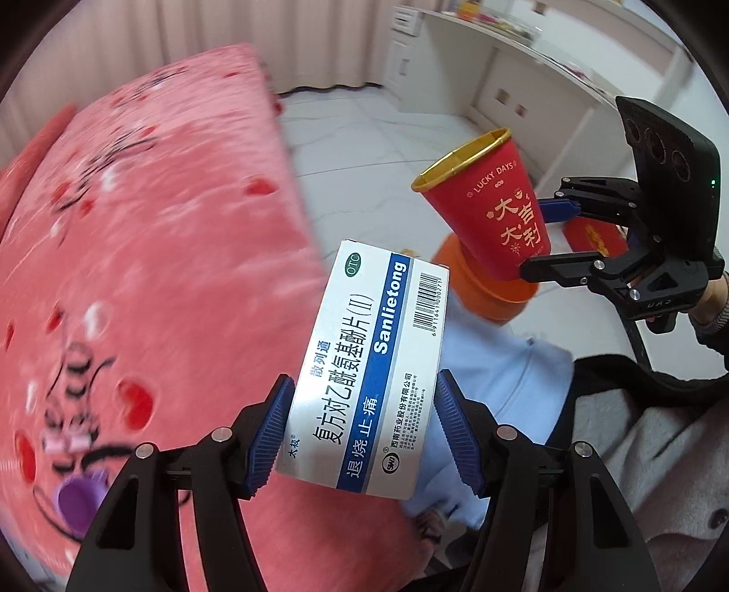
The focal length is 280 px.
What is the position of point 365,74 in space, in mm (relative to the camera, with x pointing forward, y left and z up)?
(1396, -26, 1630)

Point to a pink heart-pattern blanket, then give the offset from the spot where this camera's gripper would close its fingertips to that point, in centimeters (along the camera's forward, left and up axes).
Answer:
(146, 283), offset (10.7, 23.4, 6.8)

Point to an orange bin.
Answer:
(488, 292)

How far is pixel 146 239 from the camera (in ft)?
0.854

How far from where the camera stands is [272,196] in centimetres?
32.4

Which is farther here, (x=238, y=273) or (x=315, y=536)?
(x=238, y=273)

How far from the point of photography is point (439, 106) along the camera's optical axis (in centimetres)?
138.9

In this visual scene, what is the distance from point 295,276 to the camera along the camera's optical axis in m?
0.286

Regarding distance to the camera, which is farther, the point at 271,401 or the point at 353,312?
the point at 353,312

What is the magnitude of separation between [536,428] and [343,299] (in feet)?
0.690

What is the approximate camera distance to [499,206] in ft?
0.409

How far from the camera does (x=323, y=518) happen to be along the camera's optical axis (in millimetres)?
182

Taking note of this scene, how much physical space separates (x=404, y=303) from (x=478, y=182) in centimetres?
7.1

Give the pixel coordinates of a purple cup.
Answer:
(75, 497)

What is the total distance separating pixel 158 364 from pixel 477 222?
27.9 cm

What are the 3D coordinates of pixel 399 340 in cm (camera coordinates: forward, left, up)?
(11.8, -1.6, -1.2)

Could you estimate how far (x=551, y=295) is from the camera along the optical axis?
94.7 cm

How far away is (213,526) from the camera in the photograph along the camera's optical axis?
0.137ft

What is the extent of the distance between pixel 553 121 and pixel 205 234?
5.516 ft

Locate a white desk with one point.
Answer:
(524,64)

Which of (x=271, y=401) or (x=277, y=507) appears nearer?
(x=271, y=401)
